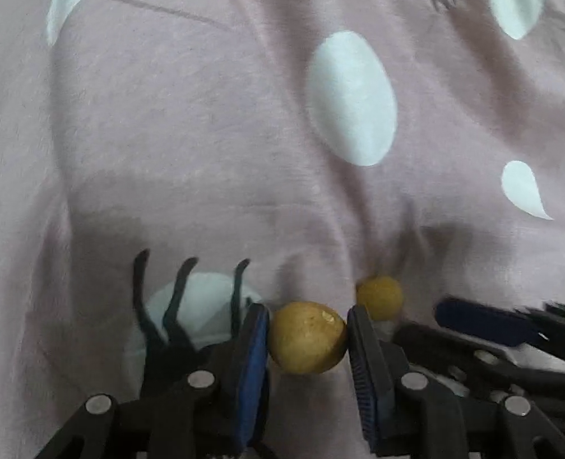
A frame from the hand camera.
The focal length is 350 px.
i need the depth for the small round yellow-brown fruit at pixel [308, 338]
about 10.4 cm
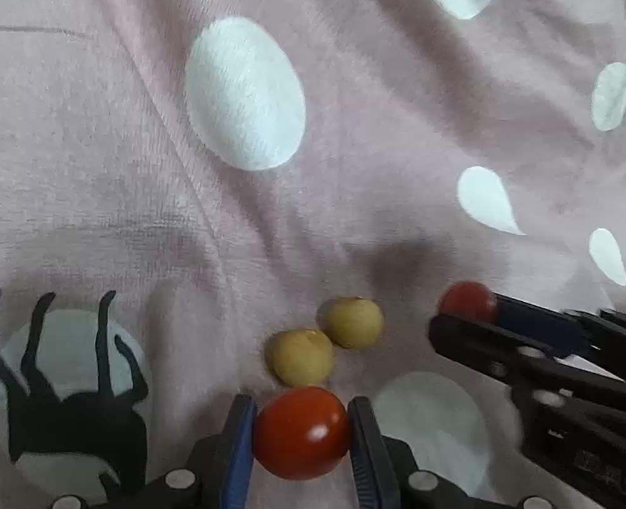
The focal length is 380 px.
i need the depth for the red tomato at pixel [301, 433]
about 9.7 cm
